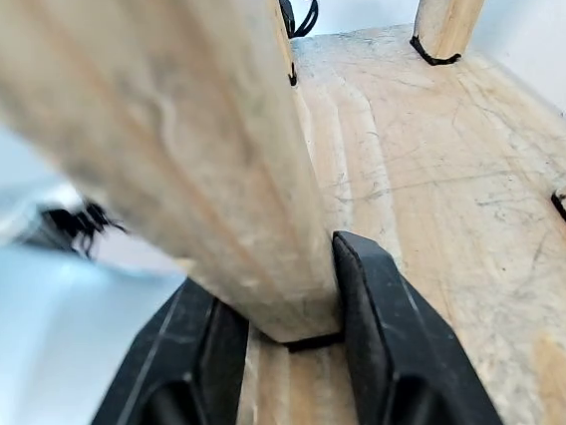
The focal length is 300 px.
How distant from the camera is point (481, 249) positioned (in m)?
0.10

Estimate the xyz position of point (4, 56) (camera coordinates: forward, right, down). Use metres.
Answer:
(0.037, -0.033, -0.018)

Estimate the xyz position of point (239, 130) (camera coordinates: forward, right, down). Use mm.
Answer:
(49, -7, -13)

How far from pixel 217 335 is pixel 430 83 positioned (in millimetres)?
175

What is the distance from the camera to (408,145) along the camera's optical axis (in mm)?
136

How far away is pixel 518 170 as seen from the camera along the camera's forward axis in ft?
0.39

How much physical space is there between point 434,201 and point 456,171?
0.02 meters

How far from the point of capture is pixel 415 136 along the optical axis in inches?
5.52

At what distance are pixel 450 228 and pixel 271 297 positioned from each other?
0.07 m

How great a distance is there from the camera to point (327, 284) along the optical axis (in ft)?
0.22

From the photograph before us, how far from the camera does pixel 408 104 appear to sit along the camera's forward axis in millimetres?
161

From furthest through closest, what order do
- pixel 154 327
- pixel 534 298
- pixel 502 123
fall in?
pixel 502 123
pixel 534 298
pixel 154 327

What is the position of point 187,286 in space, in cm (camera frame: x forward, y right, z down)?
(6.4, -2.0, 1.6)

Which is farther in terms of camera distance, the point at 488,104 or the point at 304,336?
the point at 488,104

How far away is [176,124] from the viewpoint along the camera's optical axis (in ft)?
0.15

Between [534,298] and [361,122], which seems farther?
[361,122]

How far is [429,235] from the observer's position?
0.338 feet

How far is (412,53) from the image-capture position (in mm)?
194

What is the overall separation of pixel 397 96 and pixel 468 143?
0.170 feet

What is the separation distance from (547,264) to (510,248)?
0.01 metres

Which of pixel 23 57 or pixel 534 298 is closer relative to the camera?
pixel 23 57

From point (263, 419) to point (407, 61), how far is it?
0.20m

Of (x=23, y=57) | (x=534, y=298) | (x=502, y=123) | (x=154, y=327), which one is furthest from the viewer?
(x=502, y=123)
